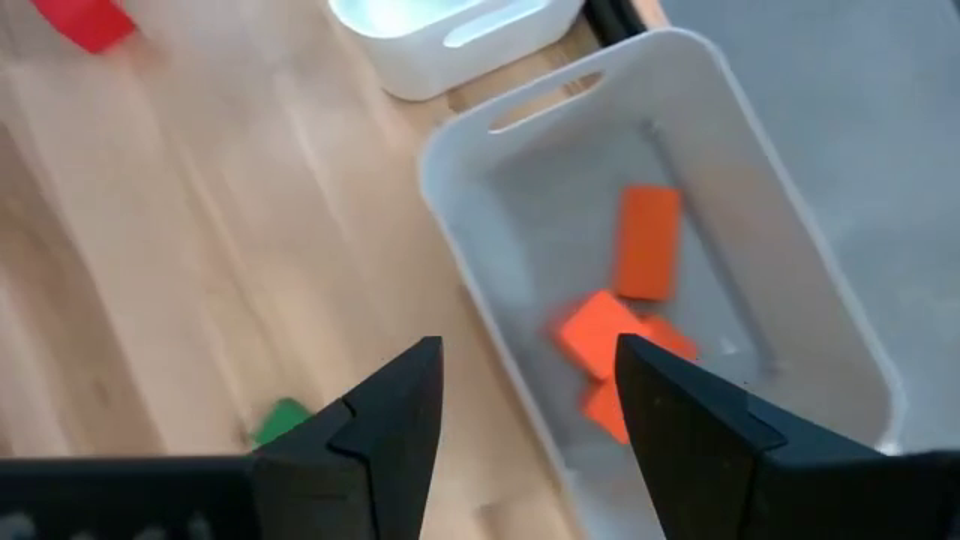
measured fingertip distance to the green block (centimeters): 19.8
